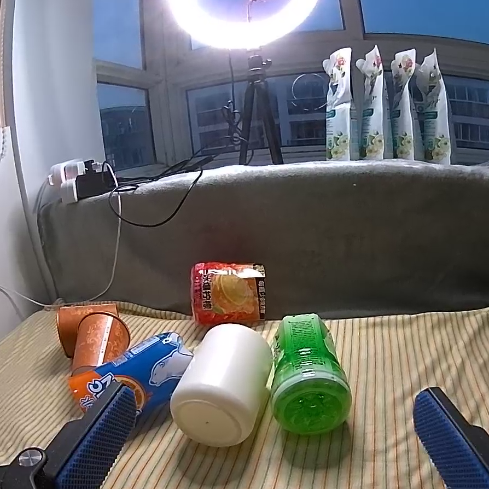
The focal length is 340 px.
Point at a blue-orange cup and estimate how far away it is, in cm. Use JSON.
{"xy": [138, 376], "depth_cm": 28.1}
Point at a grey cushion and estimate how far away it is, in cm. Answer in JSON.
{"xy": [297, 232], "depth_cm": 45.7}
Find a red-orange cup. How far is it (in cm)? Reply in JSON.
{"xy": [103, 340], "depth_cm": 33.7}
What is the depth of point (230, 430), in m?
0.243
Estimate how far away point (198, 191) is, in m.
0.457
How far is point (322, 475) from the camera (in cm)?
22.6
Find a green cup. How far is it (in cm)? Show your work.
Pixel: (307, 376)
Endpoints: (272, 378), (344, 371)
Size in pixels = √((344 − 272)² + (378 − 371)²) = 72 px
Real size ≈ 5.7 cm
Depth = focal length × real size ÷ size in pixels = 340 × 5.7 ÷ 72 = 26.9 cm
